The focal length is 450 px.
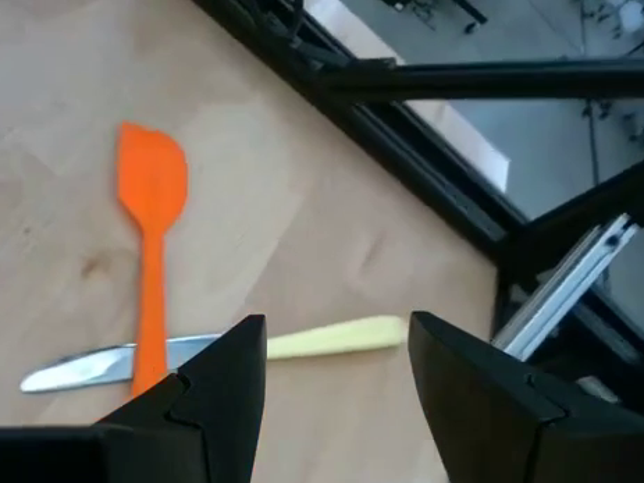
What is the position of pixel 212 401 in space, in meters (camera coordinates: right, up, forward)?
(-0.016, -0.023, 0.063)

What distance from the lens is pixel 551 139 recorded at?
132.13 inches

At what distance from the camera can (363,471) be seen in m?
0.244

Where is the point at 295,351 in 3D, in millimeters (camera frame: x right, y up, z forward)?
(-15, -60, 246)

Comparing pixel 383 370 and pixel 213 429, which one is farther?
pixel 383 370

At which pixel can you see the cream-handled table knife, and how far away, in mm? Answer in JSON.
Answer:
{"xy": [334, 338], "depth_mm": 261}

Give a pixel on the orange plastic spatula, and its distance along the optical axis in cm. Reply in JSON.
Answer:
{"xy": [148, 252], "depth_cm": 22.7}

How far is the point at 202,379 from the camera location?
70 millimetres

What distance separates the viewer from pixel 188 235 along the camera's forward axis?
0.811ft

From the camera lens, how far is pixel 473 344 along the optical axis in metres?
0.087

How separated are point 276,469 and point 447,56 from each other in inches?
112.91

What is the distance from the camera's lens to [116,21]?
0.290 metres

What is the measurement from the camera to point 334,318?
281 millimetres

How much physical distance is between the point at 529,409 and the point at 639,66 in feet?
1.026

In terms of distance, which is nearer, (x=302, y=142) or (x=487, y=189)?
(x=302, y=142)

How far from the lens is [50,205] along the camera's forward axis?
0.210 m

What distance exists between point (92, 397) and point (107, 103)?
166 millimetres

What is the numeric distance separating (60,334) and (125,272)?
0.042m

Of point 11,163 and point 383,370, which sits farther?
point 383,370
